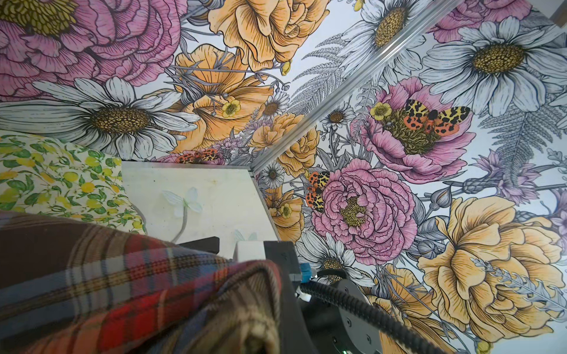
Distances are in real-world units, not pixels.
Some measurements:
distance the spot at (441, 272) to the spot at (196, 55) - 832 millimeters.
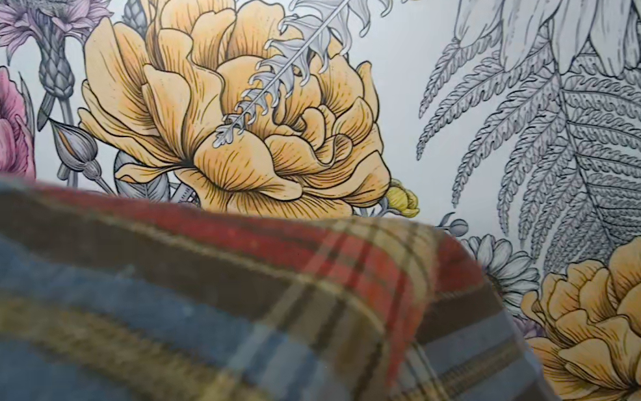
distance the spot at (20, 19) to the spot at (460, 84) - 475 millimeters.
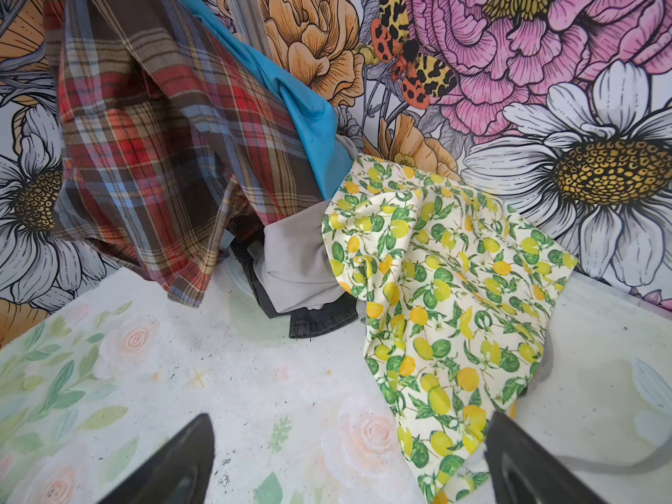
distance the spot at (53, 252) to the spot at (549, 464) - 720 millimeters.
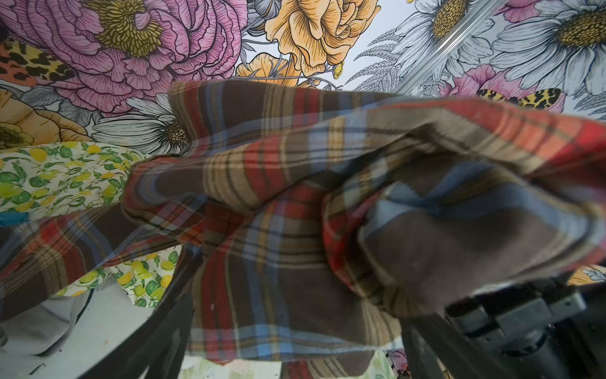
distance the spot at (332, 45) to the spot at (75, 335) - 684 millimeters.
